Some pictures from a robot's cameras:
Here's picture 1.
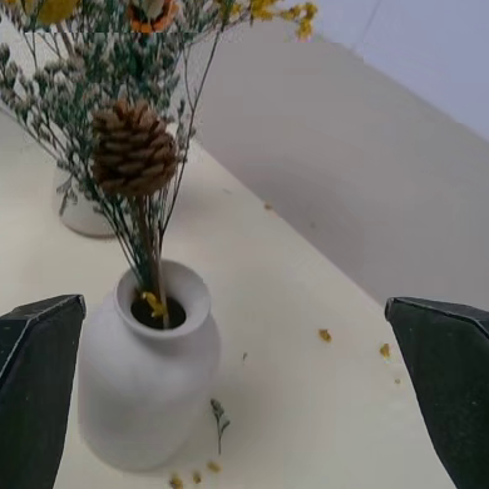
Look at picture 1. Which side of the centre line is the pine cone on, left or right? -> left
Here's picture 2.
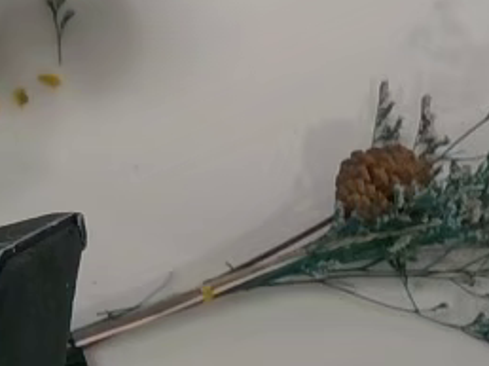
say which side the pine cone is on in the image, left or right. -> right
